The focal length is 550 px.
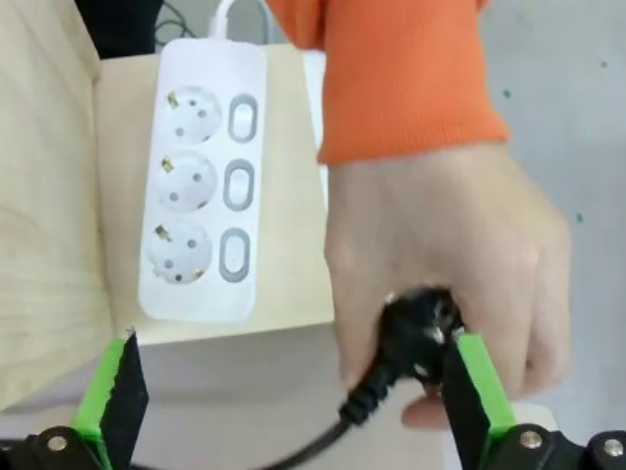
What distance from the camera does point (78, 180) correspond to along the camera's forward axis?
29.4 centimetres

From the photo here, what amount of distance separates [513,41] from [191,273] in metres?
1.501

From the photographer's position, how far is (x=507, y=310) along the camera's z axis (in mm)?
183

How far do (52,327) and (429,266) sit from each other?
0.156 m

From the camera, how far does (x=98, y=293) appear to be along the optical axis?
32.9 centimetres

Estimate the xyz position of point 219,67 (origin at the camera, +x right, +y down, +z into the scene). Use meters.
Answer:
(-0.058, -0.104, 0.331)

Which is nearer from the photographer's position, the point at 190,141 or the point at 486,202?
the point at 486,202

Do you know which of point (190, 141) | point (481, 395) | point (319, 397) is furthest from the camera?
point (319, 397)

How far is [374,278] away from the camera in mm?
203

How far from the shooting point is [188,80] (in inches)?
12.94

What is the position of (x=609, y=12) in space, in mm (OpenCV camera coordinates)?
(1038, -743, 1612)

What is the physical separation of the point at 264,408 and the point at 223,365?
4.5cm

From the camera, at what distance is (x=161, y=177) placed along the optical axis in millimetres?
319

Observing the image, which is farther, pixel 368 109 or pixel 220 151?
pixel 220 151

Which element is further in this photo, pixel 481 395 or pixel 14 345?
pixel 14 345

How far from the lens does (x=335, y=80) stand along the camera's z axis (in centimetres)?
19.8

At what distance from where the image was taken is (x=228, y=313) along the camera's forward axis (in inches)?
12.37

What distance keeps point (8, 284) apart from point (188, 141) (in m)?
0.176

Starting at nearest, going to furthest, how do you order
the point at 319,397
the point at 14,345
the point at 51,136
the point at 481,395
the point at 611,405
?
the point at 481,395 < the point at 14,345 < the point at 51,136 < the point at 319,397 < the point at 611,405

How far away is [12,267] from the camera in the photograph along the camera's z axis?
0.173m

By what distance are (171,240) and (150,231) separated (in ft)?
0.045

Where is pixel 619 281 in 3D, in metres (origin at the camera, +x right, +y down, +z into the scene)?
(0.921, 0.152, 1.491)

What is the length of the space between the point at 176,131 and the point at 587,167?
1.499m
